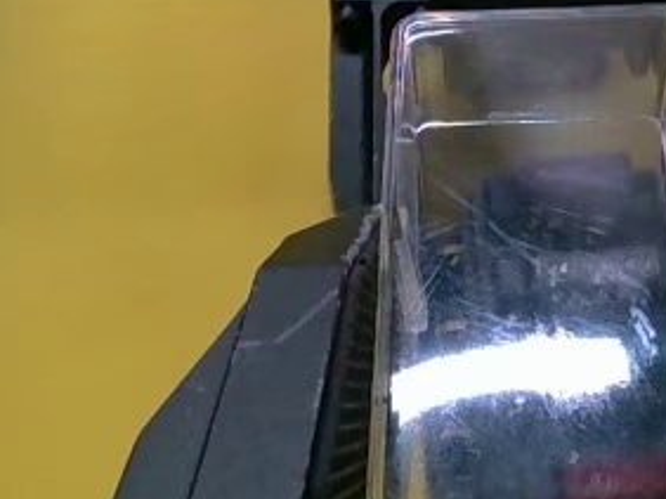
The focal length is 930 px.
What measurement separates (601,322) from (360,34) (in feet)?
0.30

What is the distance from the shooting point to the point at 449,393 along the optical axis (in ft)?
0.30

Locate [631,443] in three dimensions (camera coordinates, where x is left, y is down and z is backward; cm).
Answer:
(-2.7, 1.8, -8.4)

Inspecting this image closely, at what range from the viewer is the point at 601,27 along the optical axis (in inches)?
4.31

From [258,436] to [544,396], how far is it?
1.33 inches

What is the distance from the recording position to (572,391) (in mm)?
89

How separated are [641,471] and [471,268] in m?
0.03

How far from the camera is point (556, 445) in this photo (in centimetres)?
8.6

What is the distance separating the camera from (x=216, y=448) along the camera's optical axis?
0.07 m

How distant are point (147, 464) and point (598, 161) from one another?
0.06 meters

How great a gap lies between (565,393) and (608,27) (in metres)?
0.05

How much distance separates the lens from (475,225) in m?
0.10

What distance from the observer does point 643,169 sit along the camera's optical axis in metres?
0.10

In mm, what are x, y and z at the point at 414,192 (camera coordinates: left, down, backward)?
(-9, -6, -106)

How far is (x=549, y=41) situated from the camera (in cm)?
11.1

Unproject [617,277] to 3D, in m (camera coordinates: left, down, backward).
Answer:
(-0.030, 0.003, -0.096)

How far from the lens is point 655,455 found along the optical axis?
8.3cm
